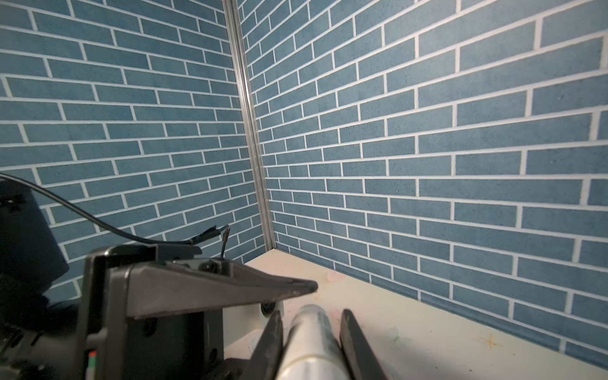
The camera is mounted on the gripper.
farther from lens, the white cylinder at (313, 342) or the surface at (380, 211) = surface at (380, 211)
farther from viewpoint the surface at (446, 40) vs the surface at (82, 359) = surface at (446, 40)
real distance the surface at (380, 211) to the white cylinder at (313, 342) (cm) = 47.7
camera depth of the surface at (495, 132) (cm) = 34.4
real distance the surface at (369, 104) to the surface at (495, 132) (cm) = 23.3
